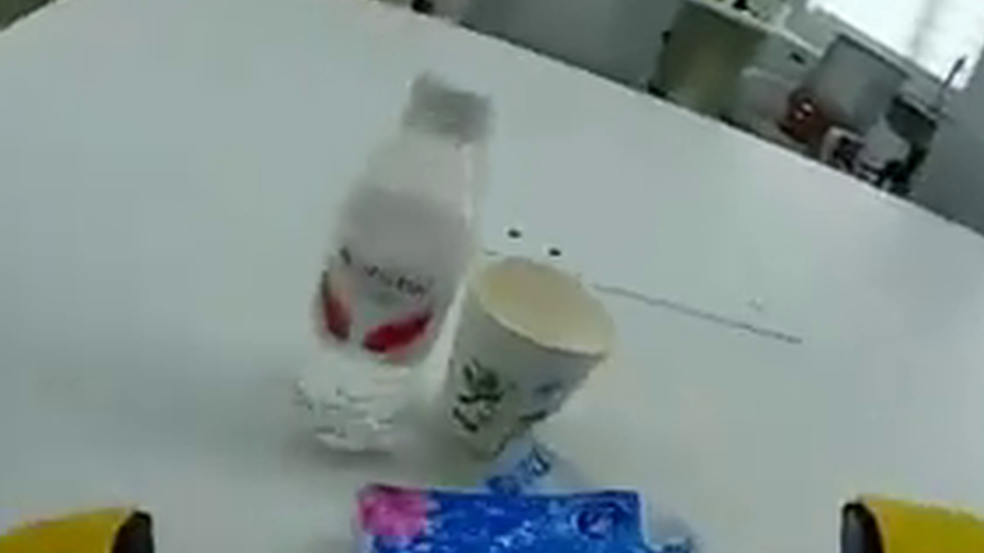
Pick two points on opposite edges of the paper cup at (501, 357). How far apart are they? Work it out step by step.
True size ≈ 9.1 cm
Endpoints: (445, 414), (579, 280)
Size in pixels = √((579 − 445)² + (414 − 280)²) = 190 px
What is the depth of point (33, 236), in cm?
35.2
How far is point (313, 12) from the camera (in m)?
0.887
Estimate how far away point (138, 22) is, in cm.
66.1
